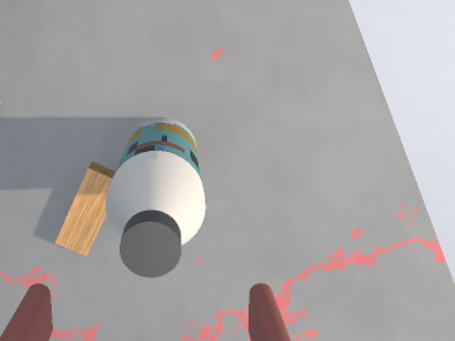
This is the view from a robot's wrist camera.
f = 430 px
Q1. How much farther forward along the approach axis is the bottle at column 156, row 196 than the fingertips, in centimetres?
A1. 7.5 cm.

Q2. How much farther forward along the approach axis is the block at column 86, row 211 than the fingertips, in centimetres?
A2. 19.7 cm.

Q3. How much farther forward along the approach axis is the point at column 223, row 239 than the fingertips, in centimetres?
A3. 21.5 cm.

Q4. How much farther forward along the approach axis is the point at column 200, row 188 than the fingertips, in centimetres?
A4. 9.8 cm.

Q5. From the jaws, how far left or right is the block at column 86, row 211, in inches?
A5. Left 2.6 in.

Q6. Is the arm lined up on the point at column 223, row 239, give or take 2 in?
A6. No.

